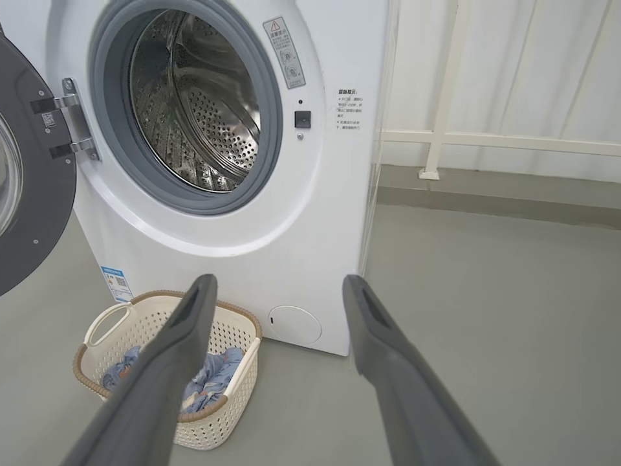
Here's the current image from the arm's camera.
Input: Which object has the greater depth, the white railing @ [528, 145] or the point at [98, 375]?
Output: the white railing @ [528, 145]
